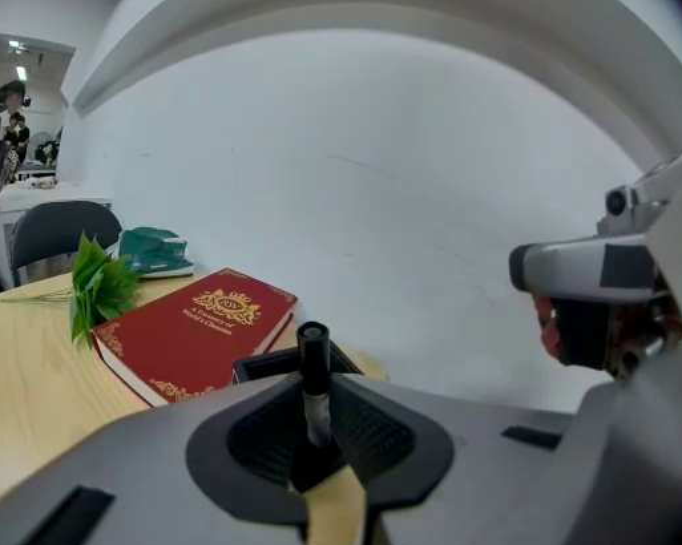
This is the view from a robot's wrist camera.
[request] If I'm looking through this camera, how far away is the black marker at pixel x=314, y=382? Tell me briefly.
[reply] 9.3 centimeters, roughly.
[request] Can you tell how far the black square pen holder at pixel x=258, y=367 is from the camera? Tell me briefly.
[reply] 12.7 centimeters.
[request] Need the closer of the point at x=243, y=121 and the point at x=438, y=180 to the camera. Tell me briefly.
[reply] The point at x=438, y=180, I think.
[request] Tell me how far into the scene the point at x=176, y=184 sits, measured from the camera. Tell me briefly.
[reply] Close to 42.0 centimeters.
[request] Quick one: depth of the point at x=315, y=176? Answer in a sentence.
[reply] It's roughly 32.7 centimeters from the lens.
[request] Check which of the point at x=208, y=129 and the point at x=459, y=305 is farther from the camera. Answer in a sentence.
[reply] I think the point at x=208, y=129.
[request] From the camera's point of view, is the point at x=227, y=259 more than 80 centimeters away?
[reply] No.
